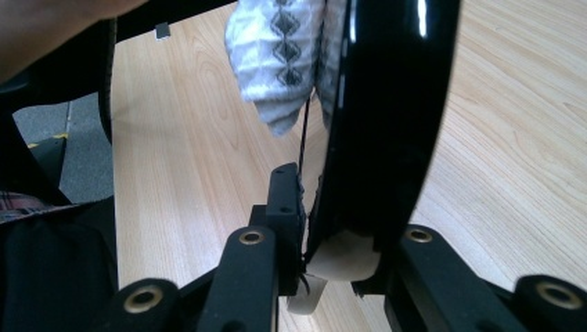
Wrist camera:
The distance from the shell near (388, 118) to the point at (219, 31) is 18.2 in.
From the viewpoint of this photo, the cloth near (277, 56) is 4.6 in away.
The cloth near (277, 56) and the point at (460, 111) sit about 9.4 in from each other.
